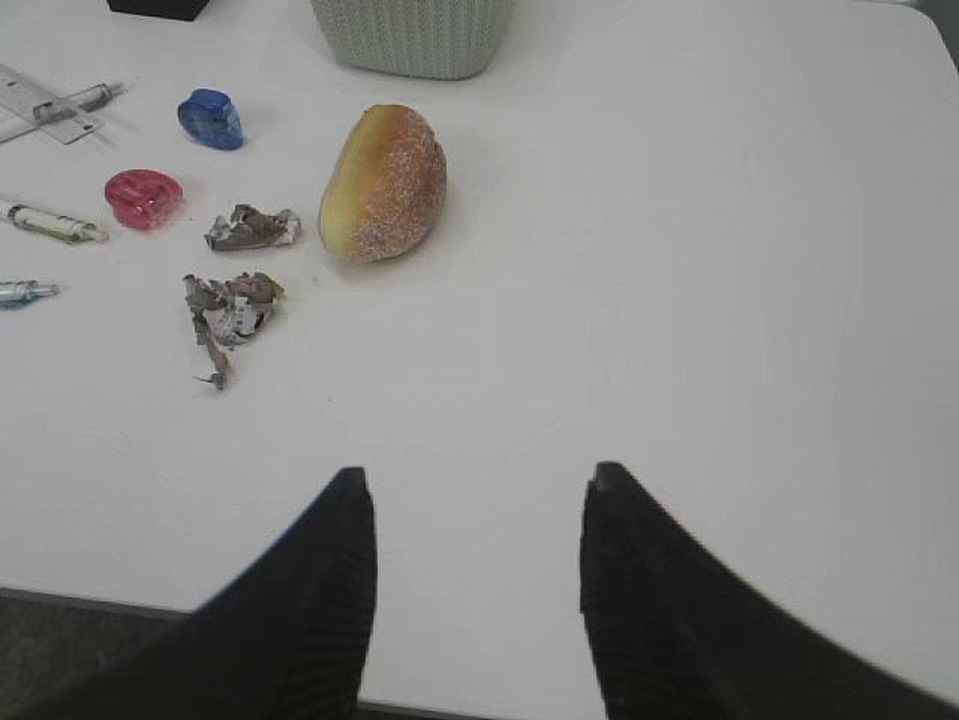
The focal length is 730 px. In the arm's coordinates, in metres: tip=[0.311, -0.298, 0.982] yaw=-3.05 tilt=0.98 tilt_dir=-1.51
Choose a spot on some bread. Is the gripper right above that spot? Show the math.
Bread: at (385, 182)
Spot straight below the gripper: (448, 671)
Error right in the image ≈ -0.036 m
Error up in the image ≈ 0.241 m
Image right, in the arm's axes = (cos(yaw), sin(yaw)) = (cos(-3.05), sin(-3.05)) = (-0.996, -0.091)
Image up, in the arm's axes = (-sin(yaw), cos(yaw)) = (0.091, -0.996)
Move = error right * image right + error up * image up = -0.036 * (-0.996, -0.091) + 0.241 * (0.091, -0.996) = (0.058, -0.237) m
Target = tip + move = (0.311, -0.298) + (0.058, -0.237) = (0.369, -0.535) m
Length of the move = sqrt(0.058^2 + (-0.237)^2) = 0.244 m
Lined up (within 0.02 m)? 0.244 >= 0.02, so no
